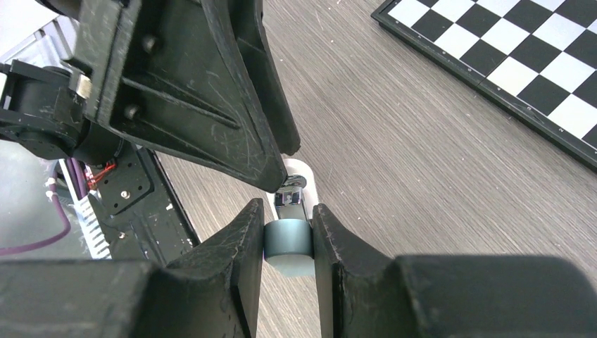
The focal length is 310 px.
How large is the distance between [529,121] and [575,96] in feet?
0.169

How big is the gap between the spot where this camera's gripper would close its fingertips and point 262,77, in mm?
77

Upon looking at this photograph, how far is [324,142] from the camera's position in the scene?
1.217ft

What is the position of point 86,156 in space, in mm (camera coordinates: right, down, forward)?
(-265, -21, 384)

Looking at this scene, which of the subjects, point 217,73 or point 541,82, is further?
point 541,82

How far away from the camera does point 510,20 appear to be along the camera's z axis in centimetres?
34.1

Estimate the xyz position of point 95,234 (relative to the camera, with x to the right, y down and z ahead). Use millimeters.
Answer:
(-264, 82, 399)

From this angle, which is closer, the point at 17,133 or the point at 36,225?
the point at 17,133

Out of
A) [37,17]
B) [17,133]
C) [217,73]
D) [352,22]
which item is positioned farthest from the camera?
[37,17]

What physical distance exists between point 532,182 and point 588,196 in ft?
0.158

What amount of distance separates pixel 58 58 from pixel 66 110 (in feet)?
0.894

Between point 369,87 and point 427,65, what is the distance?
7.4 cm

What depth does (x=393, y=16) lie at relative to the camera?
0.376 m

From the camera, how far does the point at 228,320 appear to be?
0.064m

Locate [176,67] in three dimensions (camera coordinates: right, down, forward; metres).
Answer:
(-0.049, -0.044, 0.126)

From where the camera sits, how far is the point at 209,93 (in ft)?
0.423

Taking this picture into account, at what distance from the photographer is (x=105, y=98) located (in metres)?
0.120

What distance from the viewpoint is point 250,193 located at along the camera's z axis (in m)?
0.373

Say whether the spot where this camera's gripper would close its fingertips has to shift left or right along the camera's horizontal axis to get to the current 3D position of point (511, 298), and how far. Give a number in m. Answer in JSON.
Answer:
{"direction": "right", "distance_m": 0.025}

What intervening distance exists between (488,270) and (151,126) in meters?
0.138

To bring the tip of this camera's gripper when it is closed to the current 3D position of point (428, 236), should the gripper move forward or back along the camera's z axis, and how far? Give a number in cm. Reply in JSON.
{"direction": "forward", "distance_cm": 16.8}

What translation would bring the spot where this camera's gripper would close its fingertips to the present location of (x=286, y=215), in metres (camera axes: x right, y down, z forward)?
(-0.001, 0.003, 0.000)

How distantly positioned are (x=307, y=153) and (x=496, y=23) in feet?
0.859

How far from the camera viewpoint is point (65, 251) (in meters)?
0.402

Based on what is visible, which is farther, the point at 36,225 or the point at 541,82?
the point at 36,225

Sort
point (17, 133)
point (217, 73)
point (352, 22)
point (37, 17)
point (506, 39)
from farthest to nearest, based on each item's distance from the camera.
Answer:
point (37, 17) → point (352, 22) → point (506, 39) → point (17, 133) → point (217, 73)

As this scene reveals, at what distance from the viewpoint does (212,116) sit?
0.430ft
